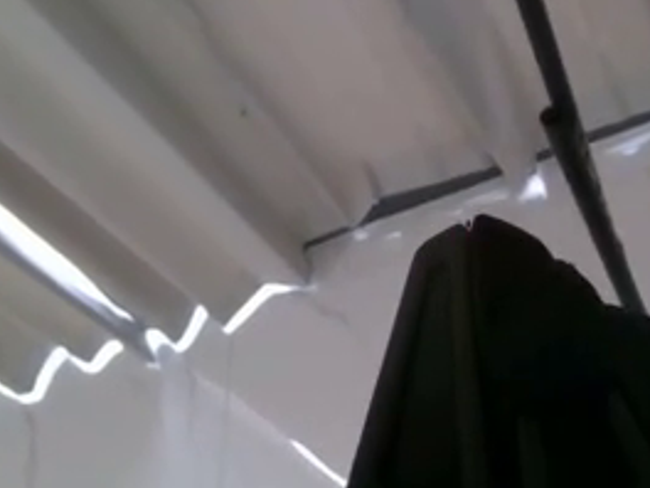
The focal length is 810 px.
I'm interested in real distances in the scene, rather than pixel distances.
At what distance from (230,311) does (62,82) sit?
63.9cm

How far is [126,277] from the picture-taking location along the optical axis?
1752 mm

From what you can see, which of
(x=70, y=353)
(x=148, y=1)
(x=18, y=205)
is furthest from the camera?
(x=70, y=353)

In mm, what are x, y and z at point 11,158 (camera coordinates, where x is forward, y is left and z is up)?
(1537, 569, 154)

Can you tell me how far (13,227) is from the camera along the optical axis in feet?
5.279

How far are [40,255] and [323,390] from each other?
62.9 cm

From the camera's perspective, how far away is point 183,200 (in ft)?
5.294

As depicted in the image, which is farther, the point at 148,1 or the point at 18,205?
the point at 18,205

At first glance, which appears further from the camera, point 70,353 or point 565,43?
point 70,353

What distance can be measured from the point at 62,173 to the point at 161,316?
444mm

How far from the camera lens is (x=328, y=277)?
175.8 centimetres

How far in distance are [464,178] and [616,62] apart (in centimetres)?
38.8

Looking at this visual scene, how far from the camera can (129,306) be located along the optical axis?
1.802 metres

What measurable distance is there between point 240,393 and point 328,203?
1.465ft

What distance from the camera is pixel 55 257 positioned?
1673mm

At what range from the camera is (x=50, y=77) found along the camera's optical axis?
1.401 meters

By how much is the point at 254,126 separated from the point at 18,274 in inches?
23.26

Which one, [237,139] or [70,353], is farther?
[70,353]

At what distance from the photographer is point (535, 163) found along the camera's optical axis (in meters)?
1.638

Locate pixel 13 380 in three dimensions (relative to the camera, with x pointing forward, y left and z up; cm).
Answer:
(199.1, 74.0, -33.1)

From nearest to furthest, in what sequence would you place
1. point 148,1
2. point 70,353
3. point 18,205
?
point 148,1, point 18,205, point 70,353

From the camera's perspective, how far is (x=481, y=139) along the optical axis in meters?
1.588

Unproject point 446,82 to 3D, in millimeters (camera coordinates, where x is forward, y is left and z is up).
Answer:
(1493, -231, 299)
